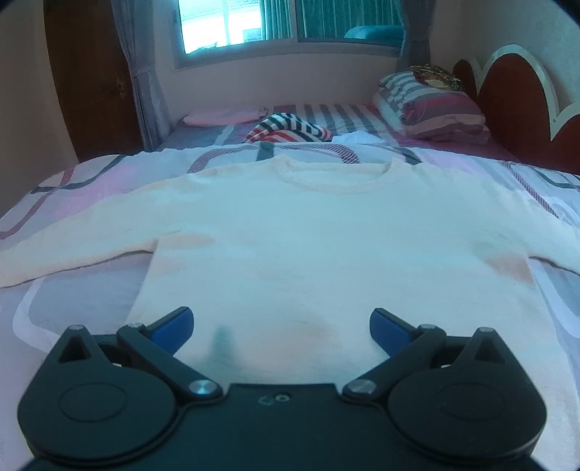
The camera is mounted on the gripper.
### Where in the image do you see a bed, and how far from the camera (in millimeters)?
(73, 290), 216 millimetres

